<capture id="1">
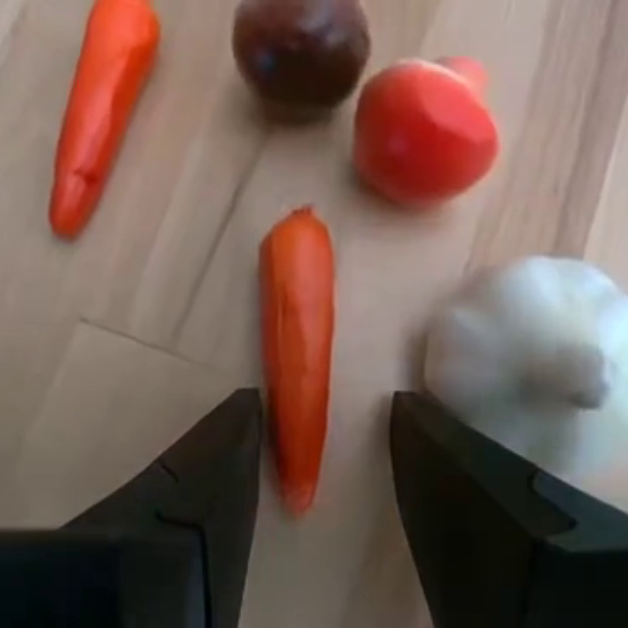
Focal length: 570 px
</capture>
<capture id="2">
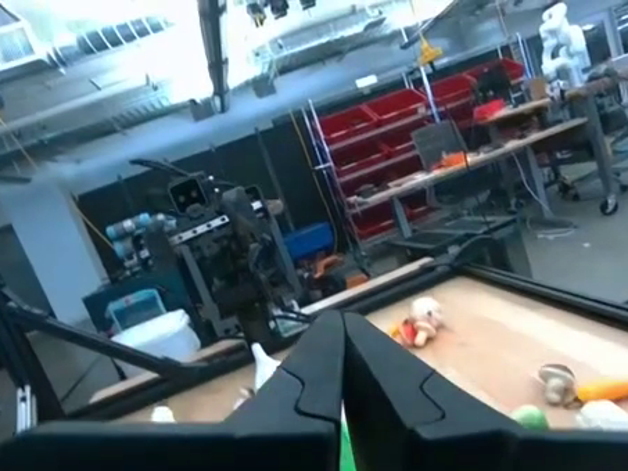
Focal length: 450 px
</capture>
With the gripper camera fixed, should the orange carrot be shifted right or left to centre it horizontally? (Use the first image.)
right
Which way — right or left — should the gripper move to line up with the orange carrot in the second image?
right
